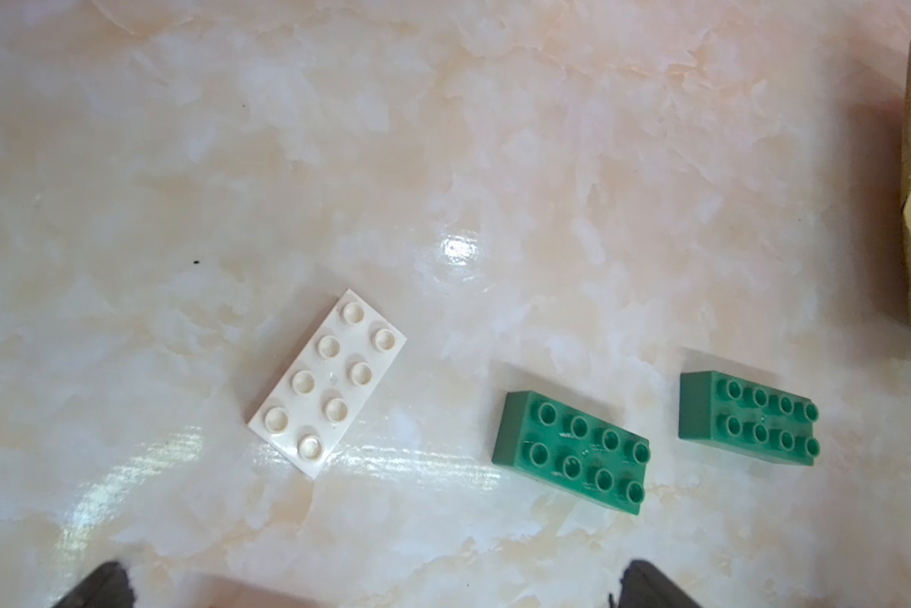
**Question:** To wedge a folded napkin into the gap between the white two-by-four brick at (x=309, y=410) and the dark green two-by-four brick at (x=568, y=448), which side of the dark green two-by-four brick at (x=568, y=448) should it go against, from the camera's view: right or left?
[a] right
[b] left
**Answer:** b

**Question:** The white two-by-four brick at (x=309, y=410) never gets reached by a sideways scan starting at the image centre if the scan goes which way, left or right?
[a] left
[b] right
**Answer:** b

